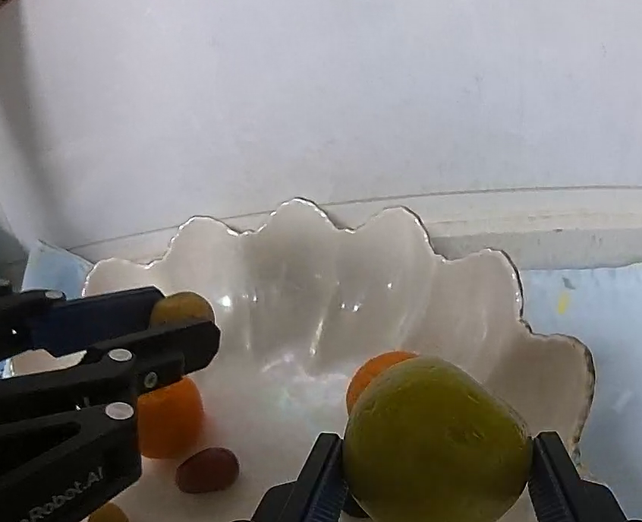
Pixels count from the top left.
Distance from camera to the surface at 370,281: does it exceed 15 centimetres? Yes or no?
Yes.
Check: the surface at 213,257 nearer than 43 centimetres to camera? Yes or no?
Yes.
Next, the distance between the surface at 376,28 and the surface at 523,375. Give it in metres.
Approx. 0.175 metres.
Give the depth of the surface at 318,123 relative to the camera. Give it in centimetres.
Approx. 24.8 centimetres.
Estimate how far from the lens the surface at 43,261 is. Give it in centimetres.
Approx. 30.3 centimetres.
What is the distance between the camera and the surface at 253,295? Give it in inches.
Approx. 10.4 inches.
